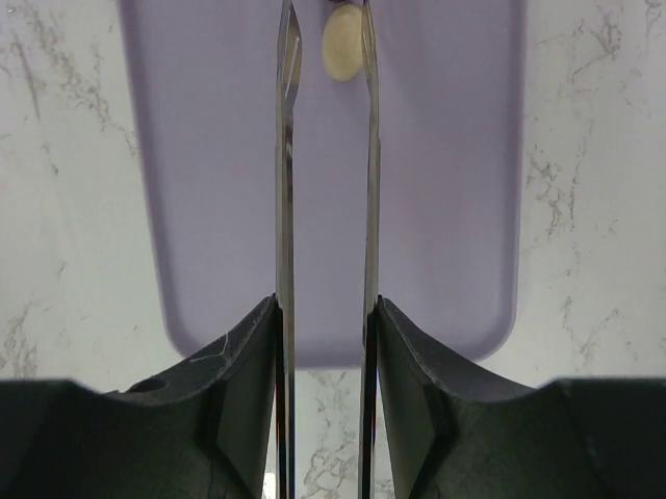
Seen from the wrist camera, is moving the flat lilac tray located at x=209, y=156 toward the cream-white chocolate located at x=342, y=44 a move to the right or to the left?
right

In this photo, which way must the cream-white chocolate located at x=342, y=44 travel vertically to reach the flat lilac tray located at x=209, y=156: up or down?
down

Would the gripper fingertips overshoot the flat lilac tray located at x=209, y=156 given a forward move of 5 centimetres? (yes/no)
no

